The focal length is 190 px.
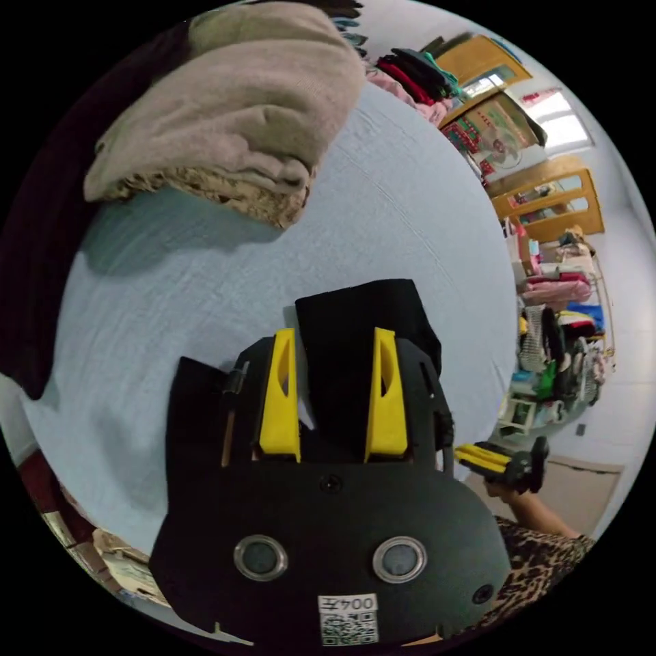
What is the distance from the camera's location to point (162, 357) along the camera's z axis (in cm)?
16.1

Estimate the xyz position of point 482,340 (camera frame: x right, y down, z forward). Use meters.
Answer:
(0.404, 0.016, 0.419)

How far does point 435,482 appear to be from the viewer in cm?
4.4

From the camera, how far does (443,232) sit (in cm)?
34.8

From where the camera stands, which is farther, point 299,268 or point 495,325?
point 495,325

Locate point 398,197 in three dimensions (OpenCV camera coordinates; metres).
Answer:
(0.128, -0.259, 0.296)

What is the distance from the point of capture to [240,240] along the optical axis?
196mm

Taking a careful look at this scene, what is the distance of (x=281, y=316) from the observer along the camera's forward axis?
217 millimetres

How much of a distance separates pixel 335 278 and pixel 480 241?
519 millimetres

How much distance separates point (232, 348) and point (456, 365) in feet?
1.365

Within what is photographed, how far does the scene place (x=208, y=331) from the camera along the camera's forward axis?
184 millimetres

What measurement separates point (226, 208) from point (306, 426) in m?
0.286

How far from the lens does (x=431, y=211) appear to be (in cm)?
33.5

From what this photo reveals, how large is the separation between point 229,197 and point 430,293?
0.341 m

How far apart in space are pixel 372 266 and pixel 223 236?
0.203 meters

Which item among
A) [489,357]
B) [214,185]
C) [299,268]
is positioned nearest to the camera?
[214,185]

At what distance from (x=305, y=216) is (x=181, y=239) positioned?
0.159 metres

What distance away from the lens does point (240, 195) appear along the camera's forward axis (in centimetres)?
15.4

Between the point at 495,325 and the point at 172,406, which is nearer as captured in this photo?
the point at 172,406

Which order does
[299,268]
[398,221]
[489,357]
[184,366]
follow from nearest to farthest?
[184,366], [299,268], [398,221], [489,357]

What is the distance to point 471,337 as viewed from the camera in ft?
1.281

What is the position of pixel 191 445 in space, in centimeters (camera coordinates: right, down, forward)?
(-15.9, 12.7, 16.3)

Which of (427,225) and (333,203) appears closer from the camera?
(333,203)
